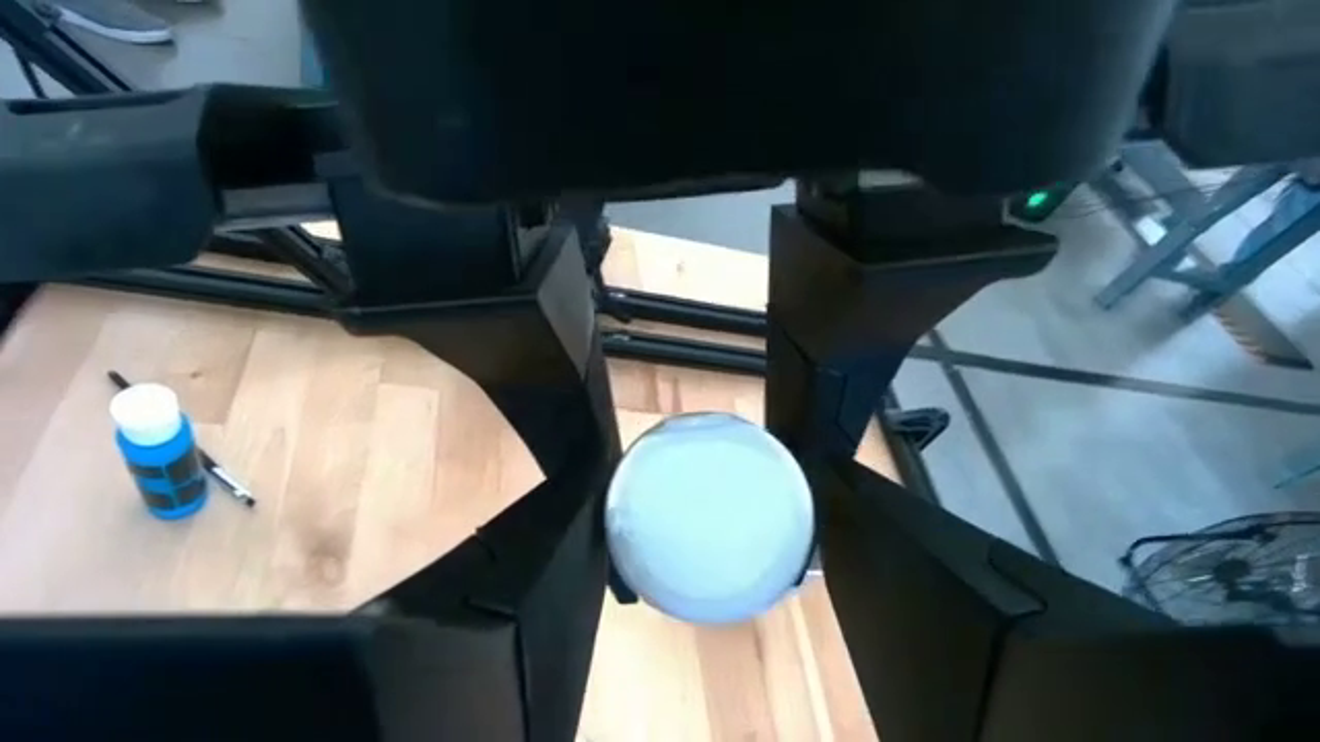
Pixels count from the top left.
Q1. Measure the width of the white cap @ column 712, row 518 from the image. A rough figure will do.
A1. About 0.03 metres.

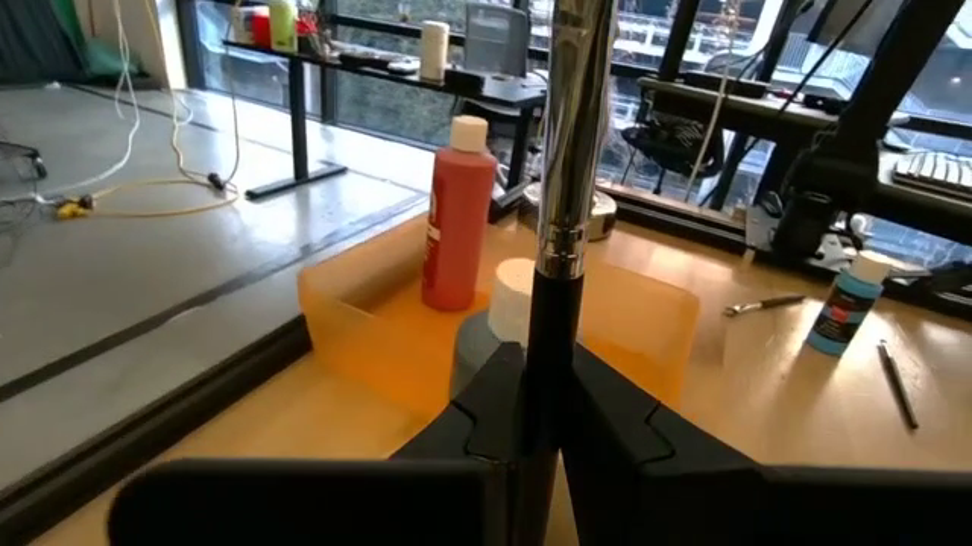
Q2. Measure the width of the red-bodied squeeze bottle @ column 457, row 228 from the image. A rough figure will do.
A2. About 0.05 metres.

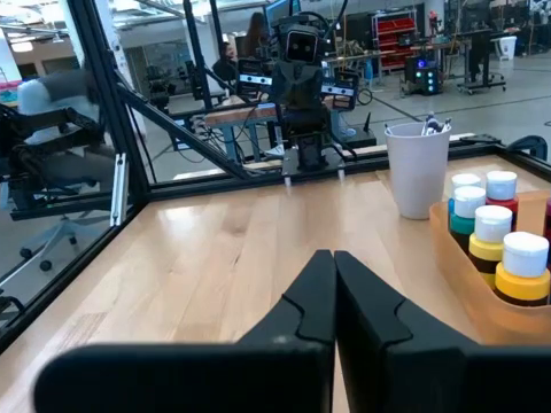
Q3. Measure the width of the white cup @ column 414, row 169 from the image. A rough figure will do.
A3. About 0.07 metres.

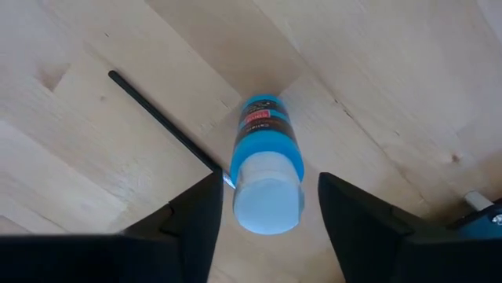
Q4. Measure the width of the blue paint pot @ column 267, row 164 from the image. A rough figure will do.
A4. About 0.03 metres.

